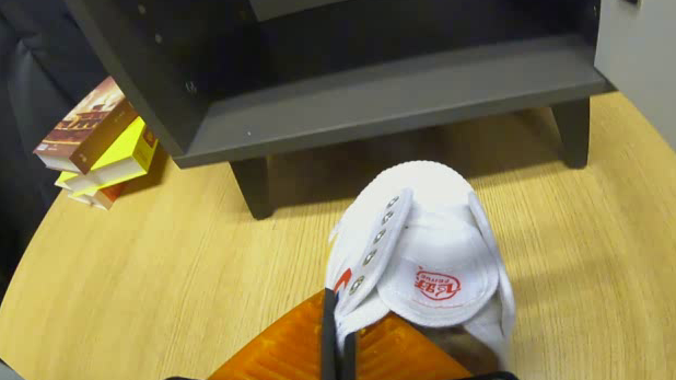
From where the picture was taken, the wooden floor near (615, 309) is about 19.8 cm away.
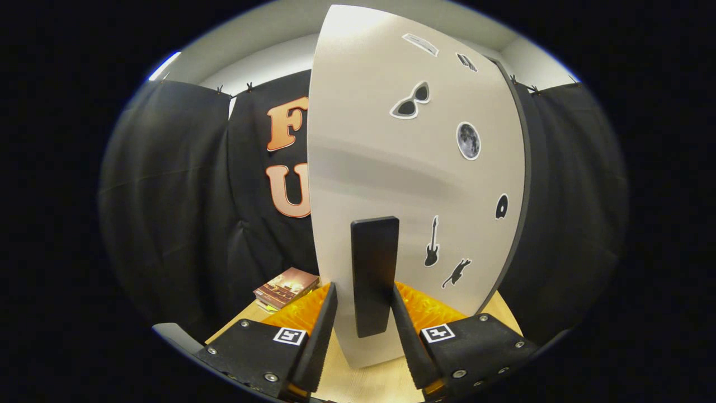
From where the picture was taken, the flat printed box near (286, 287) is about 62.4 cm away.
